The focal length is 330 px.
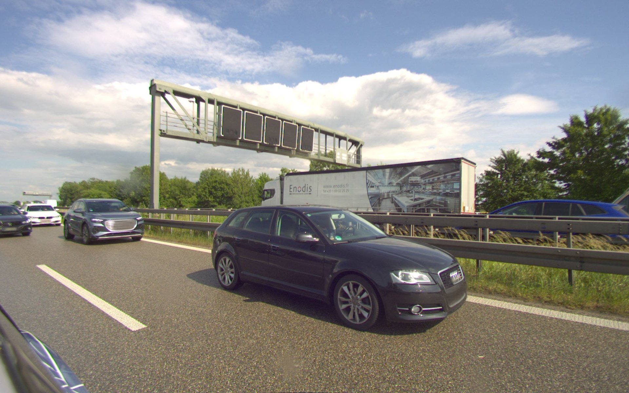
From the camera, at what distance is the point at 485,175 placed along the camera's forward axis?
16.5 meters

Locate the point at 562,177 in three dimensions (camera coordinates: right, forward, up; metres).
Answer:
(19.59, 25.38, 1.34)

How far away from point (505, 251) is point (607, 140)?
2776cm

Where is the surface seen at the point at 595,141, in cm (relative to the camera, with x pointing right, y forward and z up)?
(2023, 2313, 367)

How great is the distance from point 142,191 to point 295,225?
84888 millimetres

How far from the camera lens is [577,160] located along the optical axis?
76.2ft

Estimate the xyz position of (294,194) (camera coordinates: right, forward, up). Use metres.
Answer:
(-1.16, 25.33, 0.06)

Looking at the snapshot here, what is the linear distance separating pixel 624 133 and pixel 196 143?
91.4 feet

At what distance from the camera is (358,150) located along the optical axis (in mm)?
32650

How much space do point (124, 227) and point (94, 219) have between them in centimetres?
105

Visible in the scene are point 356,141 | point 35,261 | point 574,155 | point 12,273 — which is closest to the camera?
point 12,273

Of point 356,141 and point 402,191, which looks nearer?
point 402,191

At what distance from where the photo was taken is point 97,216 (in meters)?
11.6

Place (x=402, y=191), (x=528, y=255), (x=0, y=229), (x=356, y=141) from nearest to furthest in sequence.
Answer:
(x=528, y=255) → (x=0, y=229) → (x=402, y=191) → (x=356, y=141)

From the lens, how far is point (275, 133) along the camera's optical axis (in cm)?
2302

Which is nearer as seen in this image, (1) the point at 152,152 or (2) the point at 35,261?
(2) the point at 35,261

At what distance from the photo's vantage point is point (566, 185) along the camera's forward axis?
27.4 m

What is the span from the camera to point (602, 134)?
2272 cm

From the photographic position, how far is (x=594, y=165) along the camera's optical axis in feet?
74.6

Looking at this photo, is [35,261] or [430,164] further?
[430,164]

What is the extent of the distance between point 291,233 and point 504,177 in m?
14.2

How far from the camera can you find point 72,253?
960 centimetres

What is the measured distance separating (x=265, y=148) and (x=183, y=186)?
50.4 metres
